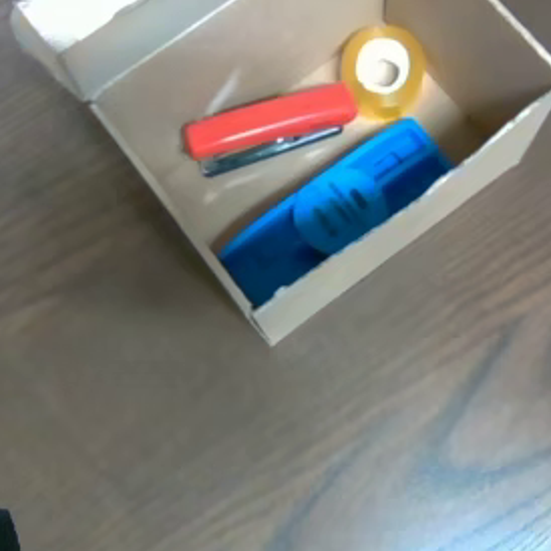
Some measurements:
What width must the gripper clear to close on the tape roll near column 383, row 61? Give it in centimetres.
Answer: 5.0
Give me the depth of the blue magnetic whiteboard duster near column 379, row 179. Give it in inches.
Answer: 14.8
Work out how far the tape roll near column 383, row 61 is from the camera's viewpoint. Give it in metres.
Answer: 0.405
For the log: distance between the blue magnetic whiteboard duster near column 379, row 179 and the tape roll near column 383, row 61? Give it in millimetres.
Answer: 85
